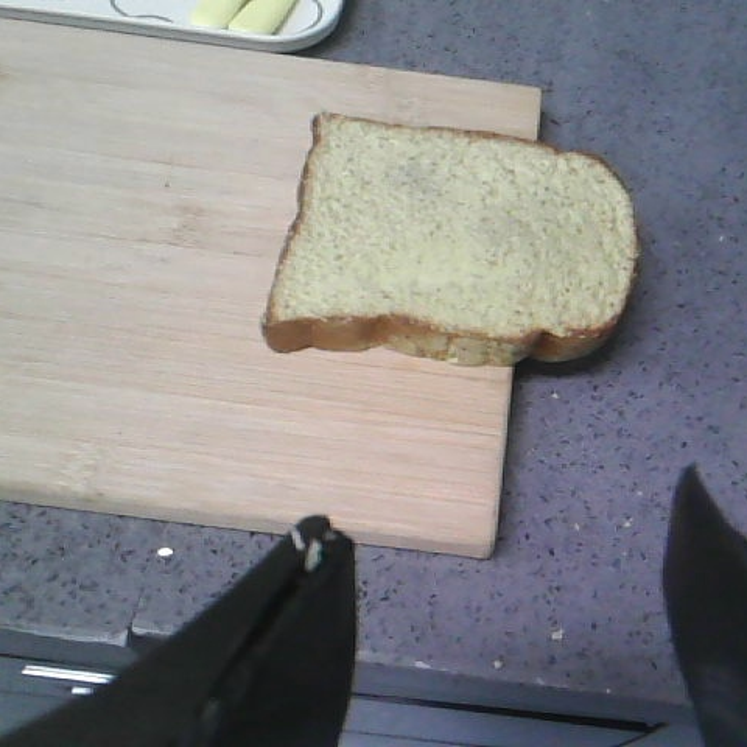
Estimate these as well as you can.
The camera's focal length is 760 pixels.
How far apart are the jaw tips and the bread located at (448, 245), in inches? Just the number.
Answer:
8.1
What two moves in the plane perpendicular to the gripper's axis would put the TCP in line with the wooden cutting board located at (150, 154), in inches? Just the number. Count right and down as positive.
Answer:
-6.1, -1.3
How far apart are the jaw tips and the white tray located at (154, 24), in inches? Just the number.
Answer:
15.0
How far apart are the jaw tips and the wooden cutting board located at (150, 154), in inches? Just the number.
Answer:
11.8
